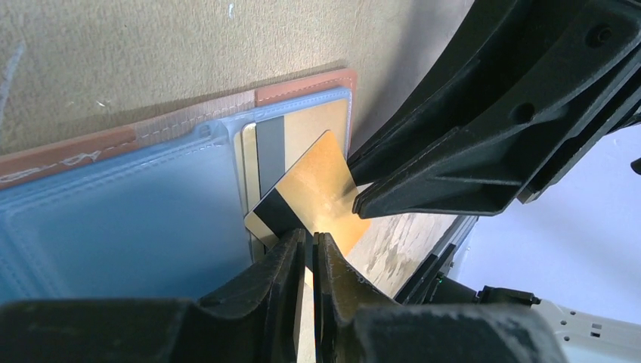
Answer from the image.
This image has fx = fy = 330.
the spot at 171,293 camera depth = 10cm.
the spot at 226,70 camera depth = 10cm.
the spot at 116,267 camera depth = 9cm.
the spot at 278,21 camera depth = 12cm.
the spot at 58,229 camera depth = 7cm.
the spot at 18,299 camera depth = 7cm.
